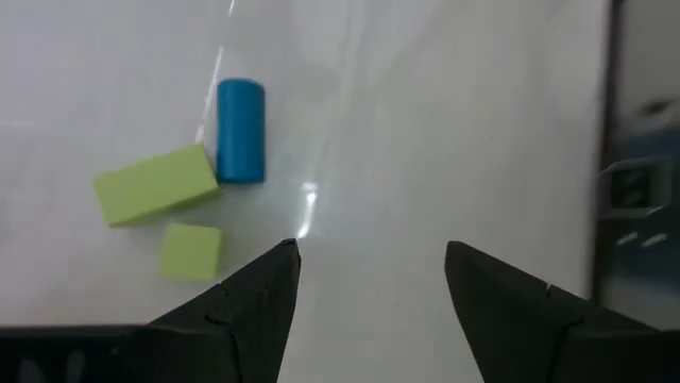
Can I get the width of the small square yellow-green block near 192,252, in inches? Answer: ~1.2 inches
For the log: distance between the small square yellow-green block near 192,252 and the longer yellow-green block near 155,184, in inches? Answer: ~1.7 inches
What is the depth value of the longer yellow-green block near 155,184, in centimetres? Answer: ~18.9 centimetres
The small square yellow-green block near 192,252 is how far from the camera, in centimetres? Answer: ~19.0 centimetres
